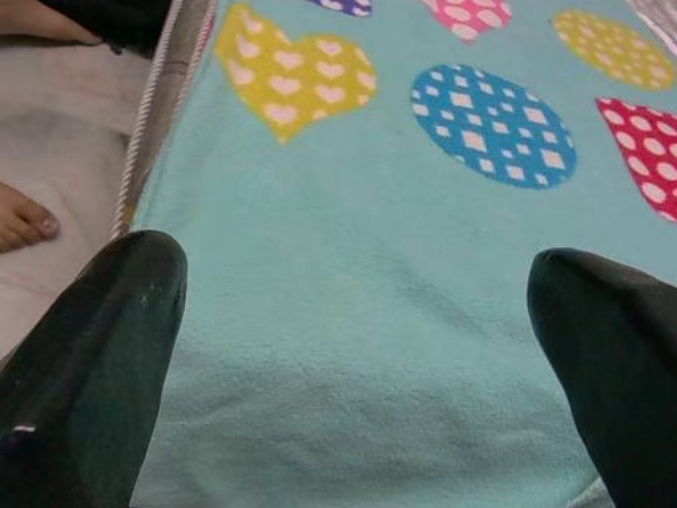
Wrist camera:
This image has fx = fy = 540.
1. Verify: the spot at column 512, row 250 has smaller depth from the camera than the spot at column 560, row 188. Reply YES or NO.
YES.
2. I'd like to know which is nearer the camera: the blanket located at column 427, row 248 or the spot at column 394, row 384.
The spot at column 394, row 384.
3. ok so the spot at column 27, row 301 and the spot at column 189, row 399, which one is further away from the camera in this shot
The spot at column 27, row 301.
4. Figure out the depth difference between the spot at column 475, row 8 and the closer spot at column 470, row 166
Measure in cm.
~15.7 cm.
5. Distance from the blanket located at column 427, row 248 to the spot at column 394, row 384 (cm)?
~8.4 cm.
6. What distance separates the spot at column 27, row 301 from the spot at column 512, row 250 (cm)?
~59.6 cm.
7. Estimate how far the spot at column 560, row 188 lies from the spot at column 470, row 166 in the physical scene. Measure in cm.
~6.9 cm.
